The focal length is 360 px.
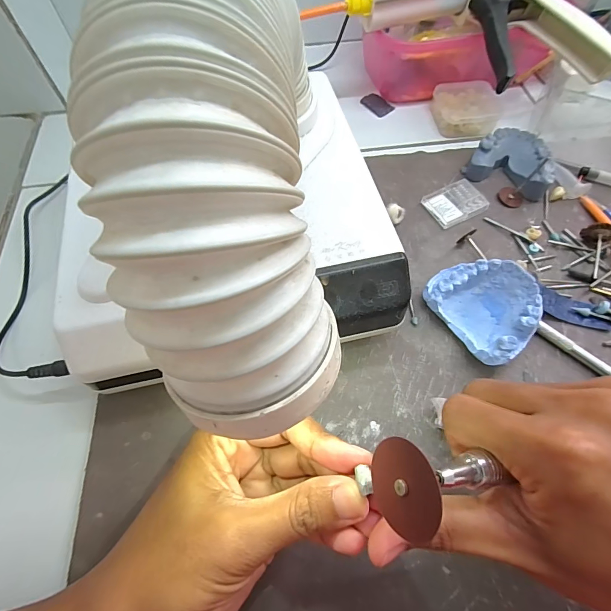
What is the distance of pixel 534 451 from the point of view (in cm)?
12.6

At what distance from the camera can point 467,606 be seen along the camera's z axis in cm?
18.3

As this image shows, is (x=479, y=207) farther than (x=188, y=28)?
Yes

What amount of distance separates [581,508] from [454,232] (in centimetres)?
21.7

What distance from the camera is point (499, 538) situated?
140 millimetres

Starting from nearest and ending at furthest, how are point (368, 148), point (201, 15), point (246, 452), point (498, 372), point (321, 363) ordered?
point (201, 15), point (321, 363), point (246, 452), point (498, 372), point (368, 148)

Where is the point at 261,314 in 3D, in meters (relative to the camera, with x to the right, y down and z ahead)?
(-0.011, 0.002, 0.092)

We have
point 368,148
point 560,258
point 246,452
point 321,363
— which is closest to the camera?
point 321,363

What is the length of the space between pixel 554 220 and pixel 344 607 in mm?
311

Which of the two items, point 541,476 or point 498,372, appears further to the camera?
point 498,372

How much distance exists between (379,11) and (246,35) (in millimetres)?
294

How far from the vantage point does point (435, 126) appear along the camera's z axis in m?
0.35

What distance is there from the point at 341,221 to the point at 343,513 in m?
0.15

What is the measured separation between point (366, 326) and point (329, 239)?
56mm

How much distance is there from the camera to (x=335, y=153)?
0.24 meters

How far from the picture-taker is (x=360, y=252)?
203 millimetres

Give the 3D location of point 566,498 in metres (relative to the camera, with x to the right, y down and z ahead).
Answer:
(0.087, 0.064, 0.120)

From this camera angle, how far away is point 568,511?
0.12 m

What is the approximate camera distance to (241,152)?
0.08 metres

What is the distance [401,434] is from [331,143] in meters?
0.20

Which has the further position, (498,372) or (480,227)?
(480,227)

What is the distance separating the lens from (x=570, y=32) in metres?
0.30

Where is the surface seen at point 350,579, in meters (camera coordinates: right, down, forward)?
(0.023, 0.144, 0.189)
